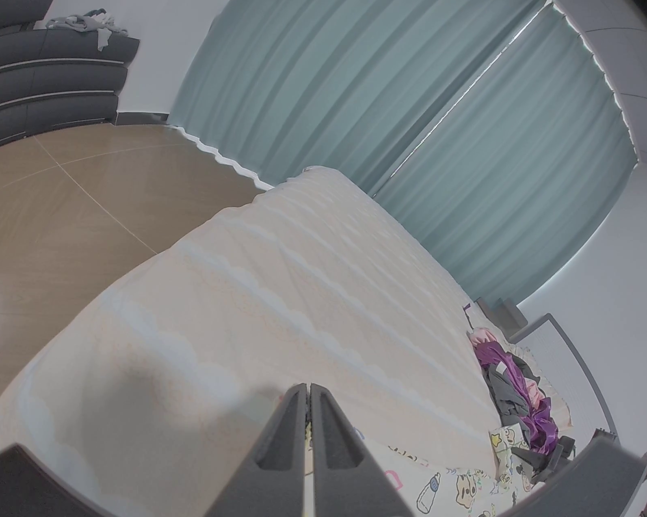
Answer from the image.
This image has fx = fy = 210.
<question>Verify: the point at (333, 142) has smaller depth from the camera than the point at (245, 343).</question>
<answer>no</answer>
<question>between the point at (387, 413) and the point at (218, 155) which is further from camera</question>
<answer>point at (218, 155)</answer>
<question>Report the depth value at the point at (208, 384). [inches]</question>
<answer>3.4</answer>
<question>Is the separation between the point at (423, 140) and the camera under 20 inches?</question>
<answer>no</answer>
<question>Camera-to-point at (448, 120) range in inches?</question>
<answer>41.5</answer>
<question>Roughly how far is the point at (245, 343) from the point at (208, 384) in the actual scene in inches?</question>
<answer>1.4</answer>
